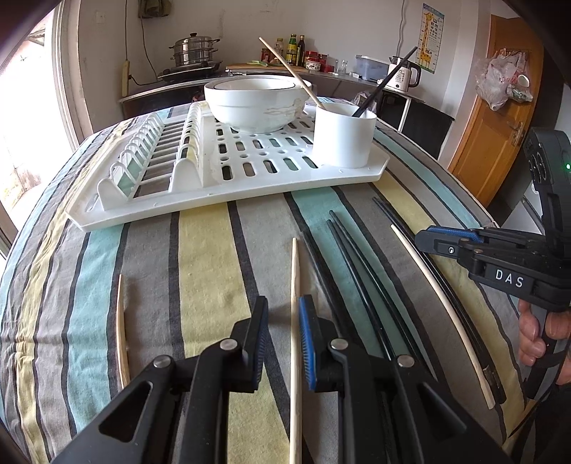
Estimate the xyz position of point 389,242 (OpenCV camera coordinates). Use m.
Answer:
(0.093, -0.003, 0.173)

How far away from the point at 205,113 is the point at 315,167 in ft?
0.905

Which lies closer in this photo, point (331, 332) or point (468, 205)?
point (331, 332)

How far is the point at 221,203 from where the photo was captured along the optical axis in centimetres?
18.9

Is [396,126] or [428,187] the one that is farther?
[396,126]

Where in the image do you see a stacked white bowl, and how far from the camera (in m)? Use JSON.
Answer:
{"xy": [257, 107], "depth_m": 0.225}

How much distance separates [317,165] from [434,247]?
14.5 centimetres

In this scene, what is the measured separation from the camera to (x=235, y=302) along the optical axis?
131 millimetres

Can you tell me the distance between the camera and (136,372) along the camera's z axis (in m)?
0.093

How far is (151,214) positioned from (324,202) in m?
0.156

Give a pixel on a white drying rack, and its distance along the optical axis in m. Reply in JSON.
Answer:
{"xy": [178, 207], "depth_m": 0.167}

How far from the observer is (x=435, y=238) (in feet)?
0.490

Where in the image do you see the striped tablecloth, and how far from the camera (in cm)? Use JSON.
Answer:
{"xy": [203, 257], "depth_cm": 15.1}

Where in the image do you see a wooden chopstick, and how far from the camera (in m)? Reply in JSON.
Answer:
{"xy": [293, 271], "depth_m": 0.147}

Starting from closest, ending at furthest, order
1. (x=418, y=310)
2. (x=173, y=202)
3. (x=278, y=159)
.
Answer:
(x=418, y=310), (x=173, y=202), (x=278, y=159)

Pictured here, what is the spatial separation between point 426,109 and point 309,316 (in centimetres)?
194.4

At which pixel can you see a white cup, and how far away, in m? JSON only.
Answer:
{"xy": [344, 139], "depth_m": 0.198}

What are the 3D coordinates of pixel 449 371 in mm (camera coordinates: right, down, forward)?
(117, 88, 101)

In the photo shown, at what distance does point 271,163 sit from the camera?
229 mm

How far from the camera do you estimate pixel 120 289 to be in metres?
0.123

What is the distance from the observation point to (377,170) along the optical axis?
22.0 centimetres

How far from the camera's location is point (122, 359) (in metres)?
0.093

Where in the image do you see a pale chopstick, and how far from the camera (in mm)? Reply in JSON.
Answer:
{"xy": [439, 293], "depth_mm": 141}
